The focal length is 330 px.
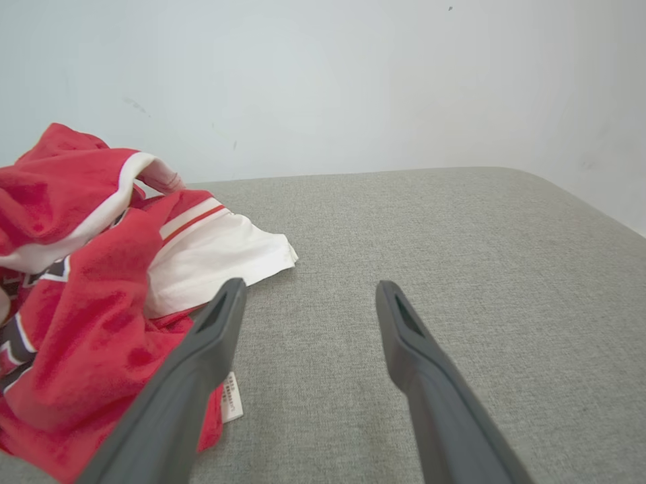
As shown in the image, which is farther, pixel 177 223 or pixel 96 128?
pixel 96 128

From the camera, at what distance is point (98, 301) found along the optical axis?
0.140m

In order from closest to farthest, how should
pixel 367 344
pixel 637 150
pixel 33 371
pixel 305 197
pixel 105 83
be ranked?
pixel 33 371 < pixel 367 344 < pixel 305 197 < pixel 105 83 < pixel 637 150

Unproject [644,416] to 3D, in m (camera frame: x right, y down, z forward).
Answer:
(0.159, 0.087, 0.160)

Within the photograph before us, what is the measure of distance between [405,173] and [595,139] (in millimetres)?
505

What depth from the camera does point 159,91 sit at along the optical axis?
54.4 centimetres

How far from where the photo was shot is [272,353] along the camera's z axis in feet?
0.612

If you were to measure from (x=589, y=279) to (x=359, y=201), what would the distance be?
0.201 m

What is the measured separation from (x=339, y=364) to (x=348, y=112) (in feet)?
1.658

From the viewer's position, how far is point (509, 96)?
0.599 meters

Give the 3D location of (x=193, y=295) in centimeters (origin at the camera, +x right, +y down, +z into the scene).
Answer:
(-7.9, 3.2, 19.7)

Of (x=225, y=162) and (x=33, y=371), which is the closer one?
(x=33, y=371)

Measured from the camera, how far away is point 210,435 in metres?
0.145

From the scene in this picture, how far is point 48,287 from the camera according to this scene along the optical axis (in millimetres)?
140

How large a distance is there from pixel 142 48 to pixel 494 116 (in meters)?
0.620

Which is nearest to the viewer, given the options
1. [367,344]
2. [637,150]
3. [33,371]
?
[33,371]

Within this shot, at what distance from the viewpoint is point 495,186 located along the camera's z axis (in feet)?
1.294

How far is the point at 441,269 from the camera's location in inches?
9.71

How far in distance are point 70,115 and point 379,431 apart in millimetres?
684

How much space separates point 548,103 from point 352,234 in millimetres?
566

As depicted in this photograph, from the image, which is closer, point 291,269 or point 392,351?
point 392,351

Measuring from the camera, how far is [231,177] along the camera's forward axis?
637 millimetres

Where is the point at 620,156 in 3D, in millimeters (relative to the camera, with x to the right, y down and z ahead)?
(623, -179, 690)
